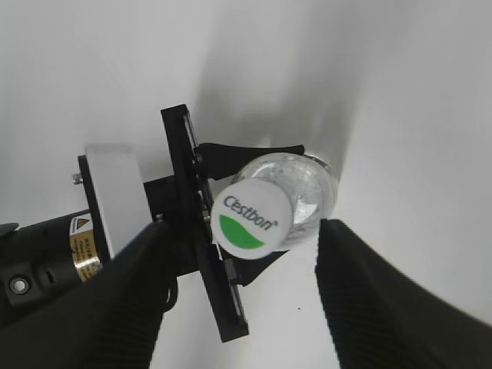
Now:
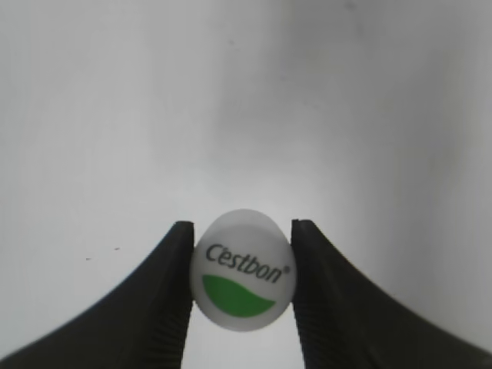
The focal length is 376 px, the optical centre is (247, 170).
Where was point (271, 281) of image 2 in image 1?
moved
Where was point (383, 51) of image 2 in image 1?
out of view
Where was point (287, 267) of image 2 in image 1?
moved
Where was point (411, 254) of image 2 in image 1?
out of view
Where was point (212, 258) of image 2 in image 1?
moved
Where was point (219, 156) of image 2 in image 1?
out of view
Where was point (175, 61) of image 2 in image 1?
out of view
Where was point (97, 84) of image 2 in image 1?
[465, 248]
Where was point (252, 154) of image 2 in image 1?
out of view
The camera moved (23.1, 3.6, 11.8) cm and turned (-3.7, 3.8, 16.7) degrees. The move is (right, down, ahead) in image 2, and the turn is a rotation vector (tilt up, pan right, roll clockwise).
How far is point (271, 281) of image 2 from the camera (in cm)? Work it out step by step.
Match in image 1: it moved, so can't triangulate
Estimated depth: about 10.7 cm
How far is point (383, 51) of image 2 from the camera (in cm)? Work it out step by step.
Match in image 1: out of view, so can't triangulate
Estimated depth: about 16.8 cm
